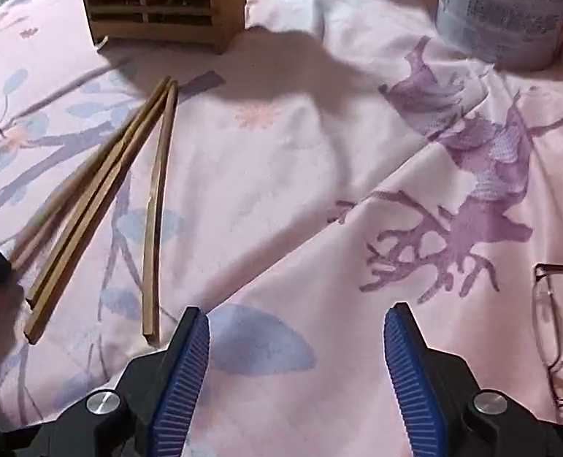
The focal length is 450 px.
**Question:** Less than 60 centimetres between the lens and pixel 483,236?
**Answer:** yes

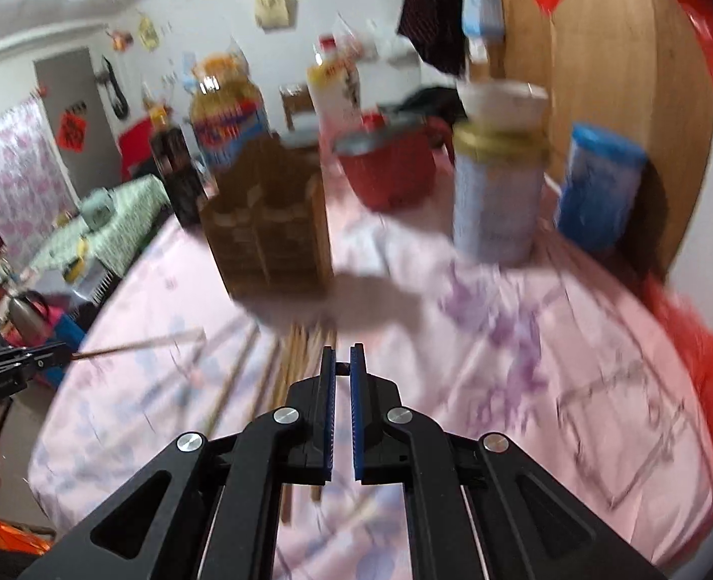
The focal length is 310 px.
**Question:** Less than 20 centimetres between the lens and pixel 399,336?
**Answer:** no

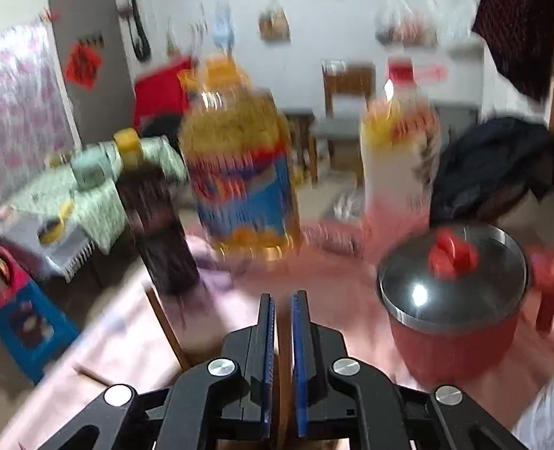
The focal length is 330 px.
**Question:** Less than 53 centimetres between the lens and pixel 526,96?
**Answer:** no

